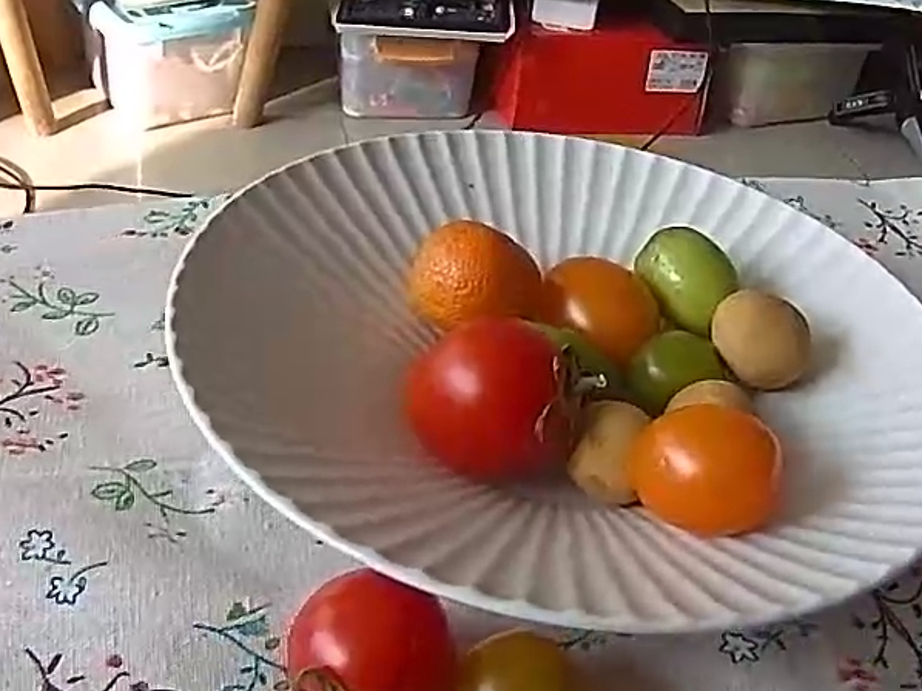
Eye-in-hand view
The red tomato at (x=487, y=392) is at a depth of 0.260 m.
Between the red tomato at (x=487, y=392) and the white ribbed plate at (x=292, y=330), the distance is 0.060 m.
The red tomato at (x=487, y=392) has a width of 0.039 m.
